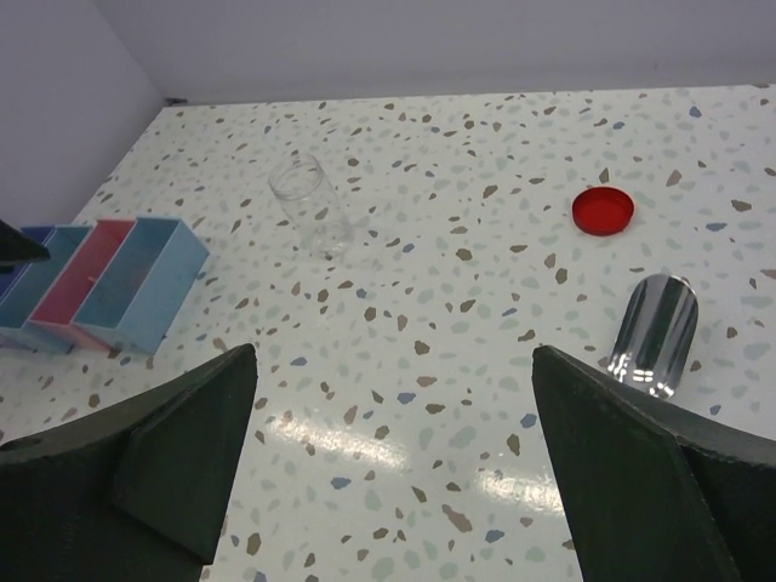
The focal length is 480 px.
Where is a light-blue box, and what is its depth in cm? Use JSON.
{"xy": [130, 308], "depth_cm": 56.0}
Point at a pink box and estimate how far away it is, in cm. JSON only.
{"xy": [66, 296], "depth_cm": 62.8}
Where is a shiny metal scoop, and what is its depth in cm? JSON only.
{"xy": [648, 358], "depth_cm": 40.5}
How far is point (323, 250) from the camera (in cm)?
61.9
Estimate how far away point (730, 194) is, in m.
0.512
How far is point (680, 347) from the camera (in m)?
0.395
